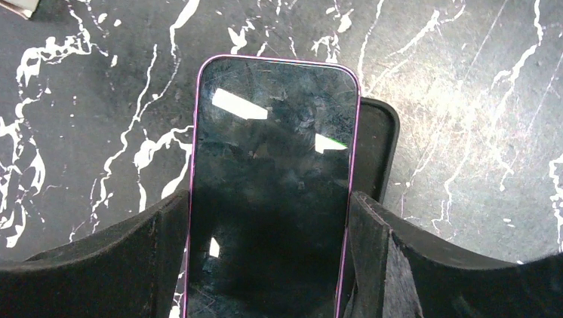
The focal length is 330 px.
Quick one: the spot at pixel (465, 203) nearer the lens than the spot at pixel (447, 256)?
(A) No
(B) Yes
A
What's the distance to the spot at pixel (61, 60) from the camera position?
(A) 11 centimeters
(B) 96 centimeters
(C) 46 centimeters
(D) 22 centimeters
D
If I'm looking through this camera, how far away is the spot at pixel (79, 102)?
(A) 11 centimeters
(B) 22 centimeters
B
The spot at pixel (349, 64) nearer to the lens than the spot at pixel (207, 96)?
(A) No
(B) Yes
A
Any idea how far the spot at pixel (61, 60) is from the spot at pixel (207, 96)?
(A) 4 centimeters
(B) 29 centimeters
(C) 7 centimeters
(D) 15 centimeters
D
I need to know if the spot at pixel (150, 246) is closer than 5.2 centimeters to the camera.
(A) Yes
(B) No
B
